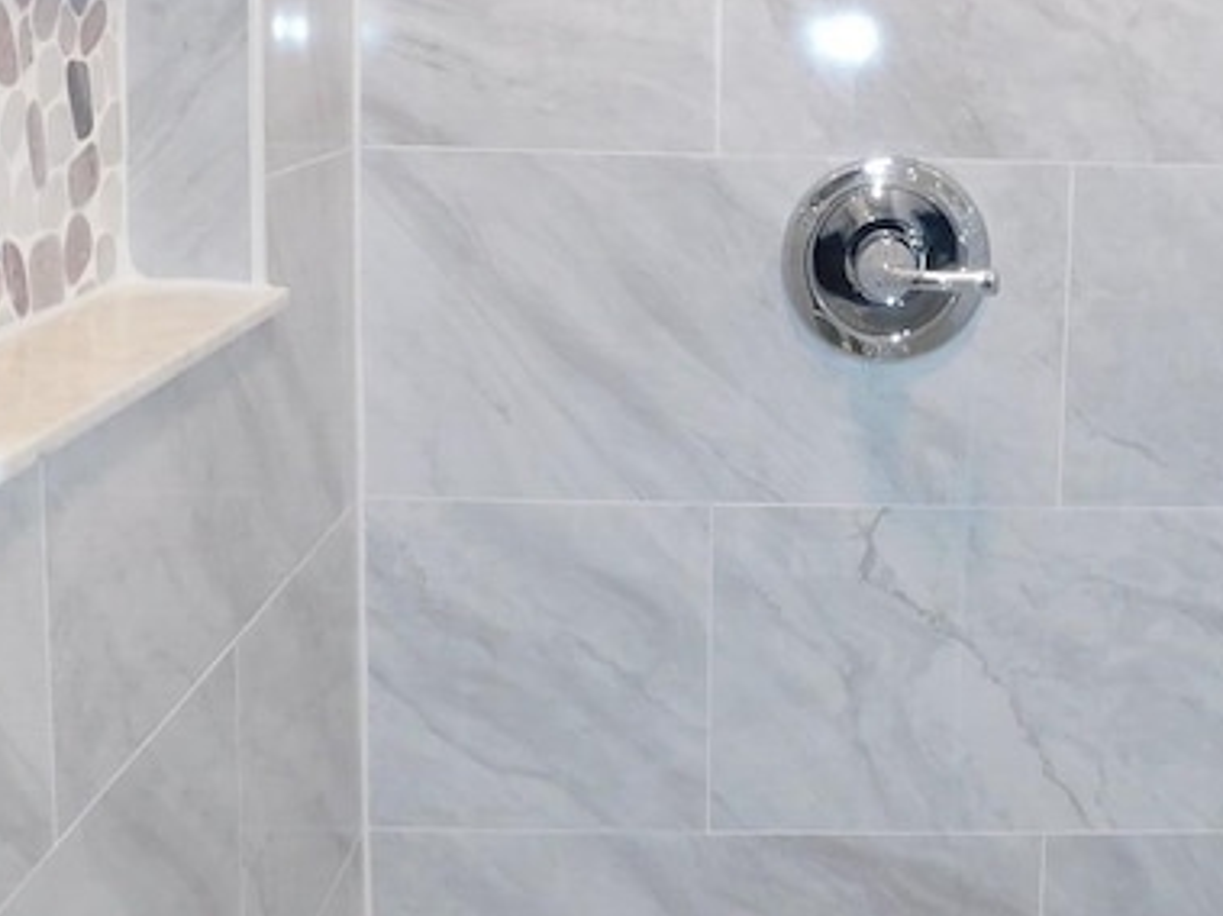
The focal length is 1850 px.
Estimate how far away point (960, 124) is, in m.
1.482
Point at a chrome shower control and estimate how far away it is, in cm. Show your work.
Position in the image: (889, 259)
Opposite edges: (785, 246), (995, 269)
Apparent size = sqrt((995 - 785)^2 + (269 - 246)^2) = 211 px
Actual size: about 16.7 cm
Distance from the camera = focal length * actual size / apparent size = 1850 * 16.7 / 211 = 146.4 cm
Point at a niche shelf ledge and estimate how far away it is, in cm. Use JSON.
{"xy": [101, 362], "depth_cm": 102.2}
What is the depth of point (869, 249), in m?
1.450
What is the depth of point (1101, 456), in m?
1.516
